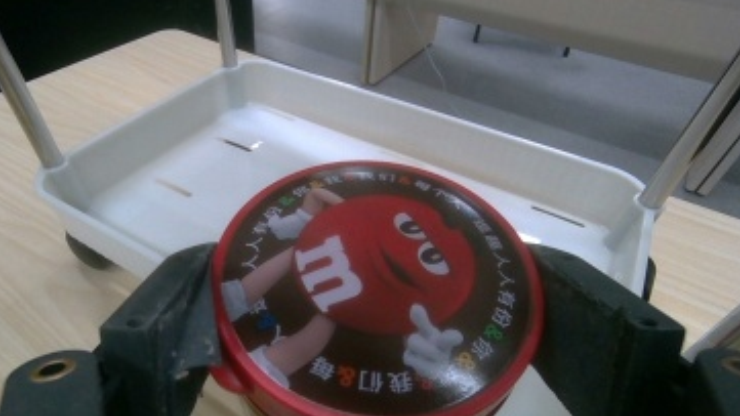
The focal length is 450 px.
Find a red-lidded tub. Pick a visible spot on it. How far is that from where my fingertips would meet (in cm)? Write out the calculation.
Where the fingertips would meet: pixel (362, 265), depth ≈ 11.2 cm
Red-lidded tub: pixel (378, 292), depth ≈ 8.1 cm
Forward = object depth - fingertip depth = 8.1 - 11.2 = -3.1 cm
Right of the fingertips ≈ 0.0 cm
Down from the fingertips ≈ 0.3 cm
Total distance = sqrt(forward^2 + right^2 + down^2) = sqrt((-3.1)^2 + 0.0^2 + 0.3^2) = 3.1 cm
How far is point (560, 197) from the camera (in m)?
0.30
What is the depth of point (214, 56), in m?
0.54
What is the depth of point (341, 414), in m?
0.07
